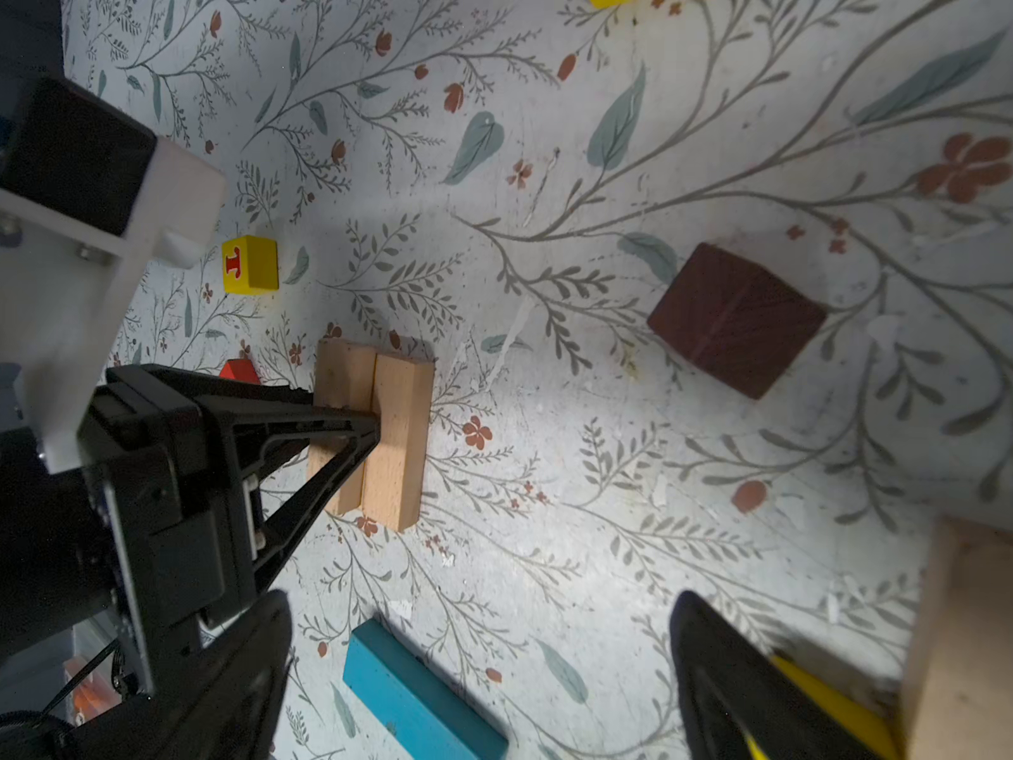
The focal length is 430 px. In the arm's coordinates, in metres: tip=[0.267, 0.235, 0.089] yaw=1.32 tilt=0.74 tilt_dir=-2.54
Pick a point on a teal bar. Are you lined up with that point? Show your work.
Teal bar: pixel (434, 724)
Where the gripper would land if it went straight down: (596, 513)
Gap right in the image: about -0.071 m
Gap up in the image: about -0.099 m
Image right, in the arm's axes = (cos(yaw), sin(yaw)) = (cos(1.32), sin(1.32)) = (0.248, 0.969)
Image up, in the arm's axes = (-sin(yaw), cos(yaw)) = (-0.969, 0.248)
Move = gap right * image right + gap up * image up = -0.071 * (0.248, 0.969) + (-0.099) * (-0.969, 0.248) = (0.078, -0.093) m
New position = tip + move = (0.267, 0.235) + (0.078, -0.093) = (0.345, 0.142) m
Length of the move = sqrt(0.078^2 + (-0.093)^2) = 0.121 m
Lined up (within 0.02 m)? 0.121 >= 0.02, so no
